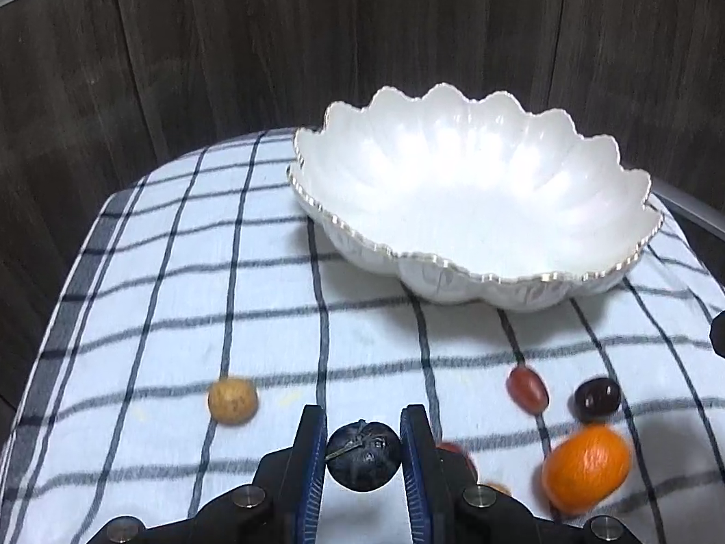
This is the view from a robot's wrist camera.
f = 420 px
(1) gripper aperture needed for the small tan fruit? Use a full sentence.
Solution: The small tan fruit is roughly 0.028m across.
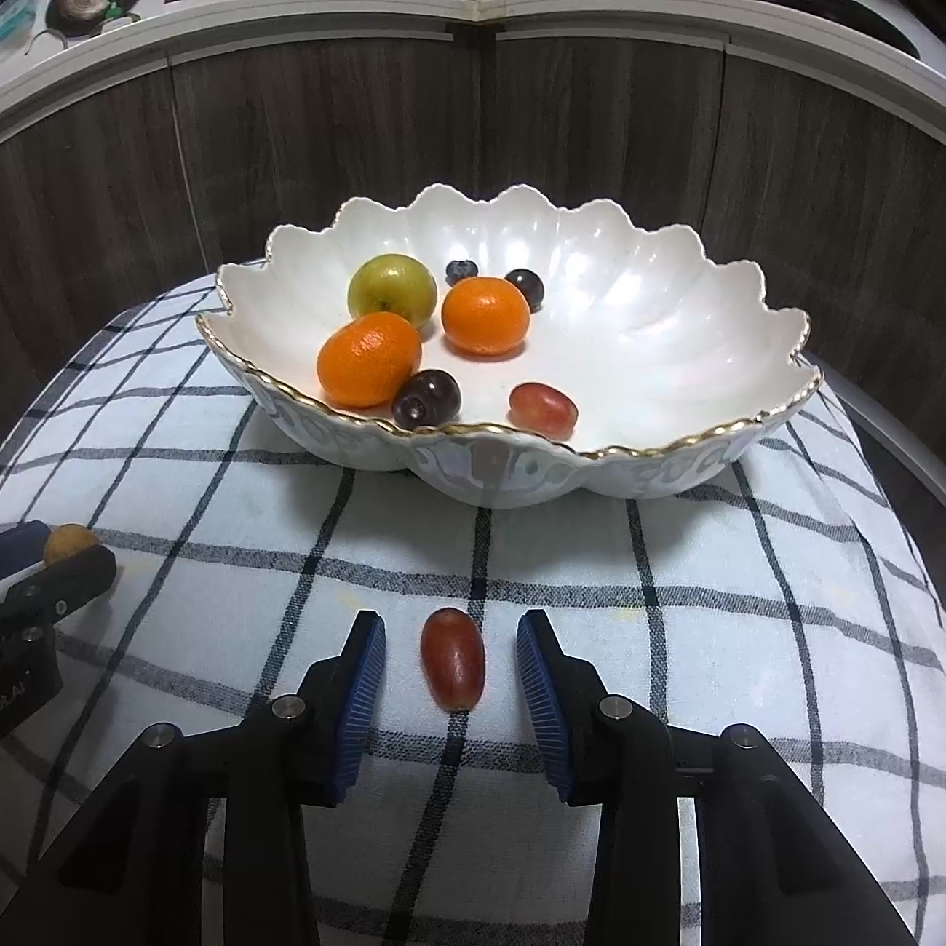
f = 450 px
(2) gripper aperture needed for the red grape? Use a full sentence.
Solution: The red grape is roughly 0.018m across.
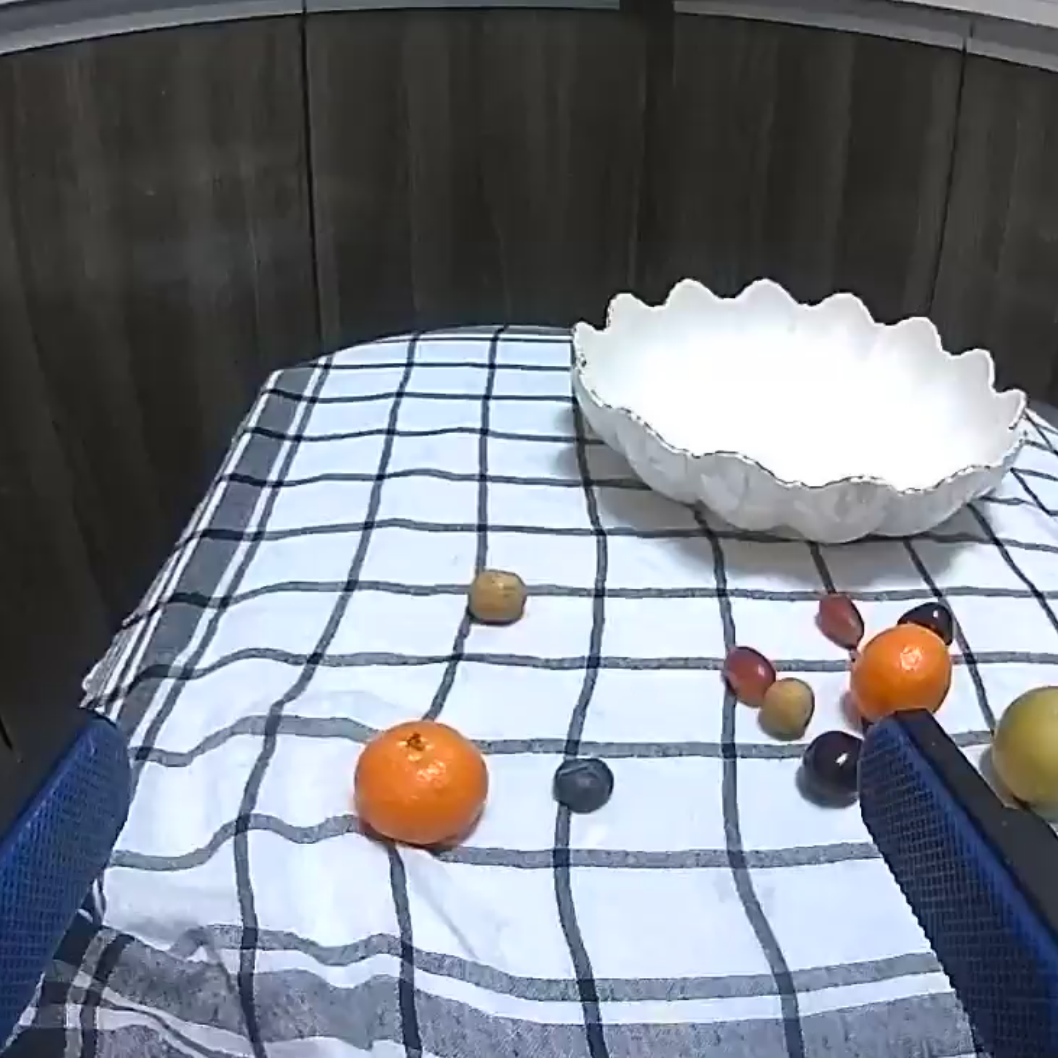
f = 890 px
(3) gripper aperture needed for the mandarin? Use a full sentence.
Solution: The mandarin is roughly 0.047m across.
